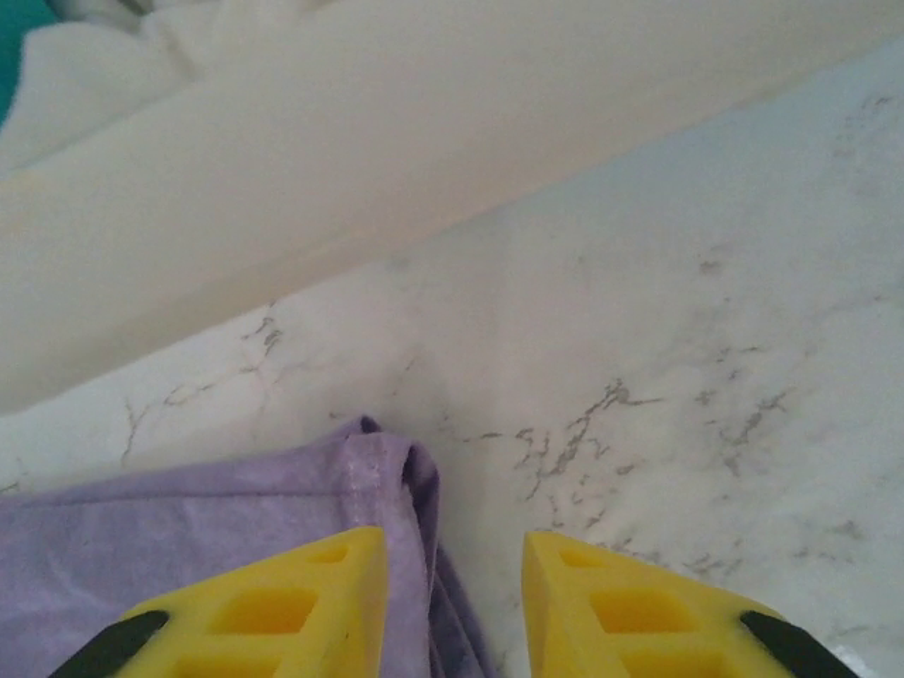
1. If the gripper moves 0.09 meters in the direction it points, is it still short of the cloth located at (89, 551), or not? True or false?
False.
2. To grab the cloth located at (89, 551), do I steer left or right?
I'm going with left.
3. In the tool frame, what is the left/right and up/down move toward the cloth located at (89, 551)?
Shift 0.096 meters to the left and 0.039 meters down.
